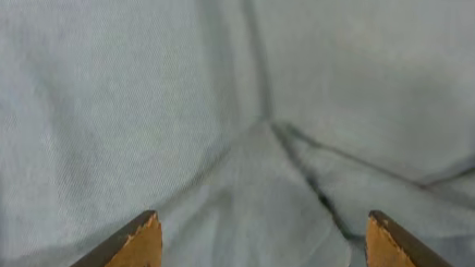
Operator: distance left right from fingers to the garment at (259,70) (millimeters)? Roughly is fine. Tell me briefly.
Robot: About 4 millimeters to the left, I think.
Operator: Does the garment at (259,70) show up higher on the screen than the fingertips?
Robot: Yes.
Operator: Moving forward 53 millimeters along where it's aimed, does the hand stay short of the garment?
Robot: Yes
